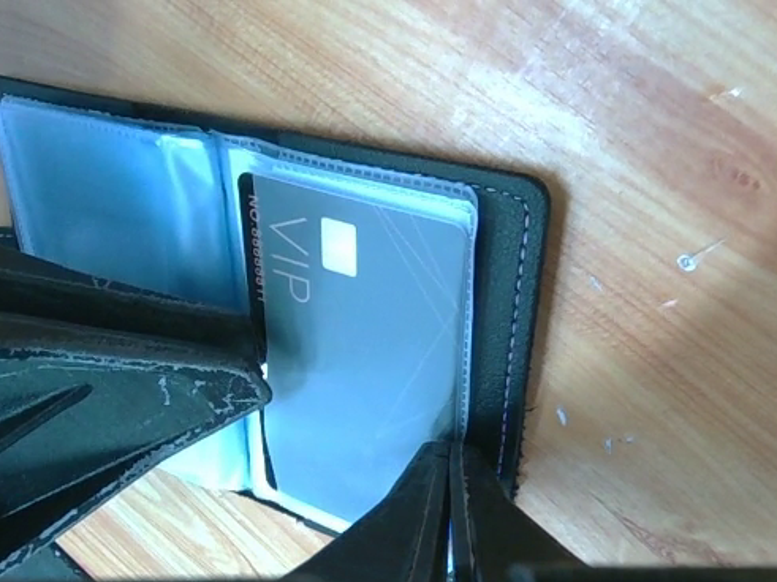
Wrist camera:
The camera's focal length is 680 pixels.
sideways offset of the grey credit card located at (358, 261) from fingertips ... 13 millimetres left
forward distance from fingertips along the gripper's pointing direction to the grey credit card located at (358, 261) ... 25 millimetres
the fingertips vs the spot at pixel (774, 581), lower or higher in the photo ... higher
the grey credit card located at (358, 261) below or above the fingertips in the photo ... above
